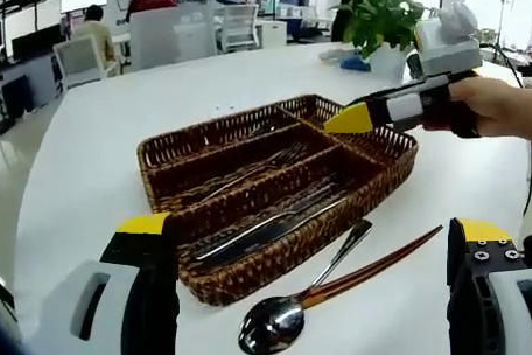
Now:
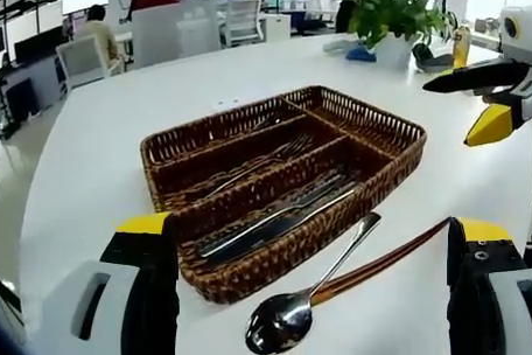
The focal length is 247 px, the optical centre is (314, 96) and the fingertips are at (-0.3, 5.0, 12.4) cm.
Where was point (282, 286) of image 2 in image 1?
[276, 289]
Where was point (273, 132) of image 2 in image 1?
[268, 139]
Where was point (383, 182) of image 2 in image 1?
[375, 191]
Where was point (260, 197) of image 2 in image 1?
[254, 203]
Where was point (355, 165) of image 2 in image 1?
[349, 173]
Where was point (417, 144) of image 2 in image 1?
[408, 154]
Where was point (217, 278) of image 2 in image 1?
[212, 280]
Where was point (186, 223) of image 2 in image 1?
[183, 226]
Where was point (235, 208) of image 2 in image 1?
[229, 213]
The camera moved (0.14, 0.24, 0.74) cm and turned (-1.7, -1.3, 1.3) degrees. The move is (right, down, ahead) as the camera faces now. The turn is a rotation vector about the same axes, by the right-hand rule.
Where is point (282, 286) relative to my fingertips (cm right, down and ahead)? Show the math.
Match in image 1: (276, 289)
Lens distortion: too large to triangulate
Estimated depth: about 17.2 cm
Right of the camera: about -2.9 cm
Down from the camera: about 17.0 cm
From the fingertips = (right, down, depth) - fingertips = (-2.9, 17.0, 17.2) - (-0.3, 5.0, 12.4) = (-2.6, 12.0, 4.8) cm
Between the fingers? no
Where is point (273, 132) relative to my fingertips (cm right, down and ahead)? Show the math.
Match in image 1: (268, 139)
Lens distortion: small
With the camera's turn undone = (268, 139) rotated by (1.7, 1.3, -1.3) degrees = (275, 132)
Disparity in x = 275 - 273 = 2 px, too small to triangulate
Estimated depth: about 36.9 cm
Right of the camera: about -6.3 cm
Down from the camera: about 5.5 cm
From the fingertips = (right, down, depth) - fingertips = (-6.3, 5.5, 36.9) - (-0.3, 5.0, 12.4) = (-6.0, 0.5, 24.5) cm
Between the fingers? no
